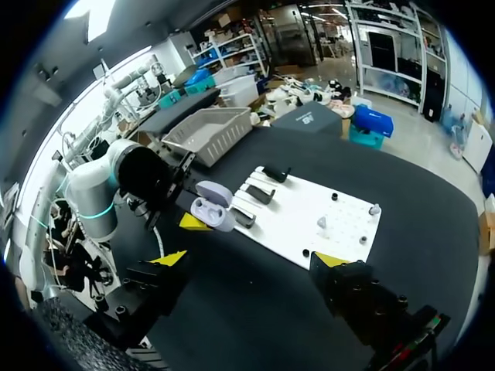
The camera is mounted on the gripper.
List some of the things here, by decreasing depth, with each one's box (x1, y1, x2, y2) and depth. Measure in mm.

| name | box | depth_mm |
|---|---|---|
| blue plastic bin | [159, 90, 182, 109] | 1703 |
| white plastic bin | [217, 75, 259, 107] | 1526 |
| blue plastic bin | [349, 124, 384, 149] | 914 |
| gray plastic basket | [162, 107, 252, 167] | 646 |
| black plastic clip | [262, 165, 292, 183] | 342 |
| black plastic clip | [246, 185, 275, 205] | 320 |
| black plastic clip | [230, 207, 256, 229] | 293 |
| white pegboard | [232, 167, 381, 270] | 287 |

